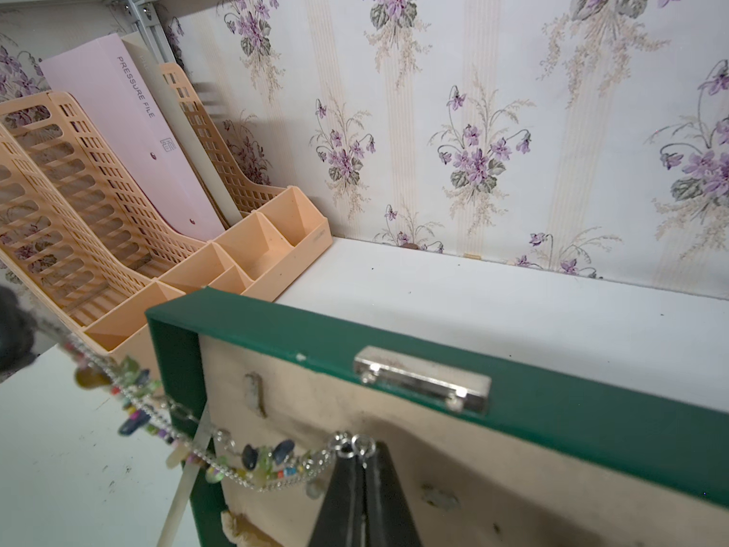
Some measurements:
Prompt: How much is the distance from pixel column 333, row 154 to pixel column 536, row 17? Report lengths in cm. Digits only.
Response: 30.2

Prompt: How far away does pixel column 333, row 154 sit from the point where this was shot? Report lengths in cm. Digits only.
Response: 52.2

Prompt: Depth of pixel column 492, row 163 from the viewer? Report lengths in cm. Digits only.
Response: 41.4

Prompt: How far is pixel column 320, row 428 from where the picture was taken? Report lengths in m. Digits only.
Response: 0.122

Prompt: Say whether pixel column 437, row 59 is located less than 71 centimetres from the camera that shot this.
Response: yep

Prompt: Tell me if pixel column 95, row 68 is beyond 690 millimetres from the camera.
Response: nope

